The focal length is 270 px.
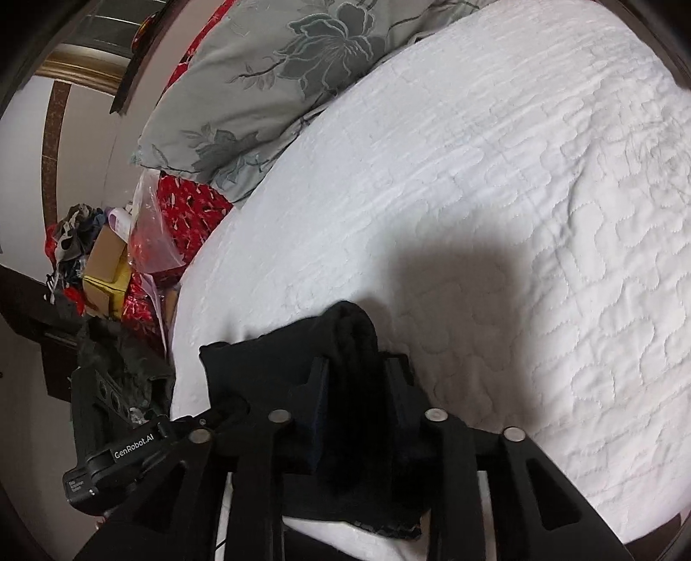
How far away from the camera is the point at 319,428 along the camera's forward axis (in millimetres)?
80

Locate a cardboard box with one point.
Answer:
[106, 255]

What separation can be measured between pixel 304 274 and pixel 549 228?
198mm

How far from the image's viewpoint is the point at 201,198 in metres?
0.55

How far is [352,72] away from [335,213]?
27.8 cm

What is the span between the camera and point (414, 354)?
0.15 meters

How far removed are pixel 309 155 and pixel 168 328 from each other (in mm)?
691

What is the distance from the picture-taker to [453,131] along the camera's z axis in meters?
0.17

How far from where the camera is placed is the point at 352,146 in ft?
0.82

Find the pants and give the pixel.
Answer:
(349,345)

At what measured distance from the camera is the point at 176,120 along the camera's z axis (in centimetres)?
28.9

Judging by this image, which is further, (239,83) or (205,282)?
(205,282)

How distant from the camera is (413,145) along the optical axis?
190 millimetres

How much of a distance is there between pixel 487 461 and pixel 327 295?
0.17 meters

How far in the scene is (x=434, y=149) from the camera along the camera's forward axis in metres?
0.17

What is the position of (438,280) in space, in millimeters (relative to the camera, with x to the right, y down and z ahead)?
(51, -10, 153)

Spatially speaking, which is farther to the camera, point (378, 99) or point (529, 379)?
point (378, 99)

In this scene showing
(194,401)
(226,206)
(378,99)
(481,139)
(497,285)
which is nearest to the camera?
(497,285)

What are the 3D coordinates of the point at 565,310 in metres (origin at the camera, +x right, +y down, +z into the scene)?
(0.104, 0.006, 0.099)
